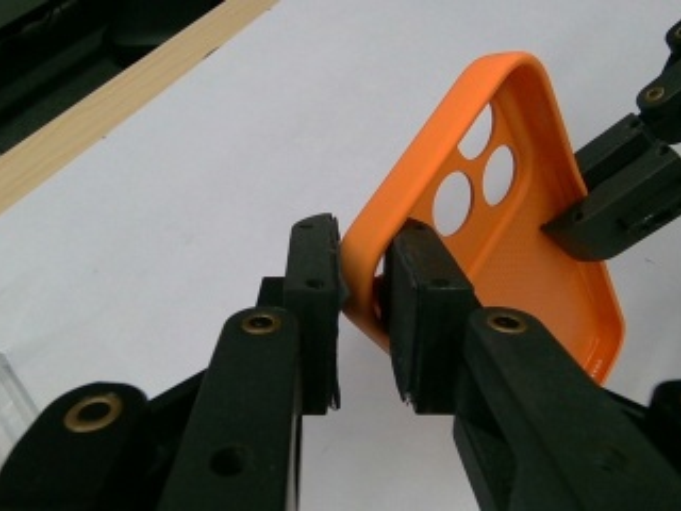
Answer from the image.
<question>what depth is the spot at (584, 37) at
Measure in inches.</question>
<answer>That's 14.6 in.</answer>
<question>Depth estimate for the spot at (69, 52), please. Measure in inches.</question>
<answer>I'd estimate 64.8 in.</answer>
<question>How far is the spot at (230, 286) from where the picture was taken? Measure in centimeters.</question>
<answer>Estimated at 27.9 cm.</answer>
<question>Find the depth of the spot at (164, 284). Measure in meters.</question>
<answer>That's 0.284 m.</answer>
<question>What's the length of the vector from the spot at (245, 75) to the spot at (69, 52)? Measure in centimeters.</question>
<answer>About 166.2 cm apart.</answer>
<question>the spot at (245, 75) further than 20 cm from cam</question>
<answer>Yes.</answer>
